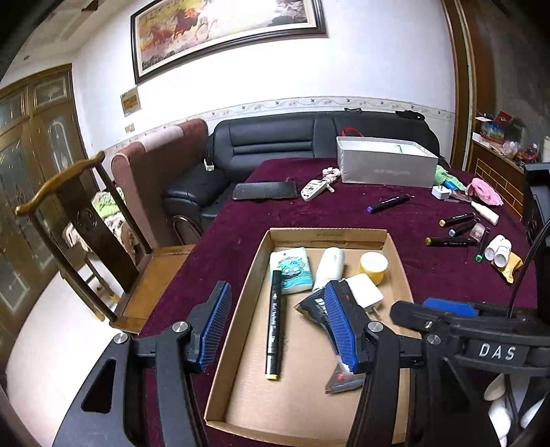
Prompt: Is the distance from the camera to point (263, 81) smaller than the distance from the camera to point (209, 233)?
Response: Nope

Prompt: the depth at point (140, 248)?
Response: Depth: 1300 mm.

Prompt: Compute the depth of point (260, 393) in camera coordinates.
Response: 170 mm.

